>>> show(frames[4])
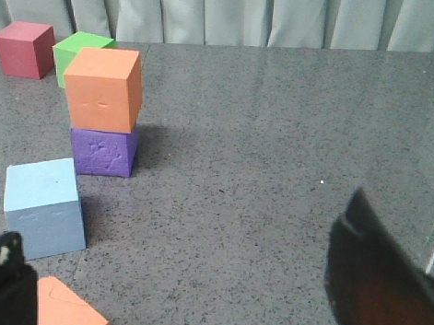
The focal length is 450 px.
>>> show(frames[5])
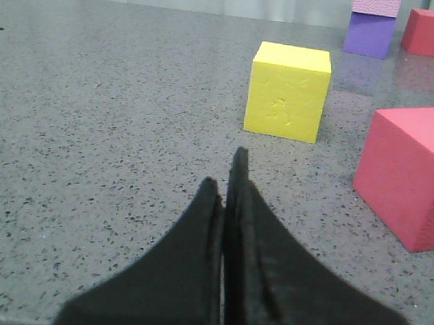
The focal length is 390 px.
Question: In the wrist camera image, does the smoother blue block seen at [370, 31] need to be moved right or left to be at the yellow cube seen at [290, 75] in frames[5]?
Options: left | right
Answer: left

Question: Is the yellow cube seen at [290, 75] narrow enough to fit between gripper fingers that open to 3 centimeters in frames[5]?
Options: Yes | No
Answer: No

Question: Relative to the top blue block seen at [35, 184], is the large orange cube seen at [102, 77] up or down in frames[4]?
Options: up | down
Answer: up

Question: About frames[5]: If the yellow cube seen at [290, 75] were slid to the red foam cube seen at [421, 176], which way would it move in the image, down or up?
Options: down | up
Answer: down

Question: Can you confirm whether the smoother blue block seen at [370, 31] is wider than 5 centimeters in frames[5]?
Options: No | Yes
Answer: Yes

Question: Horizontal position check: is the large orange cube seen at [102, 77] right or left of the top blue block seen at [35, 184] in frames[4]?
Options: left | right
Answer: right

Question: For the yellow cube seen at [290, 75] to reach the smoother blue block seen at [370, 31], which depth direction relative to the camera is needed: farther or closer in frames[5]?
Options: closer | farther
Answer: farther

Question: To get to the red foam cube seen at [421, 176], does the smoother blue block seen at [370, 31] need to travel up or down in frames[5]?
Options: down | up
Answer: down

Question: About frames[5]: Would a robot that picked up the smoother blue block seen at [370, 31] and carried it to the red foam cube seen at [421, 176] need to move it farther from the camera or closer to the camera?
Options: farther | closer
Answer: closer

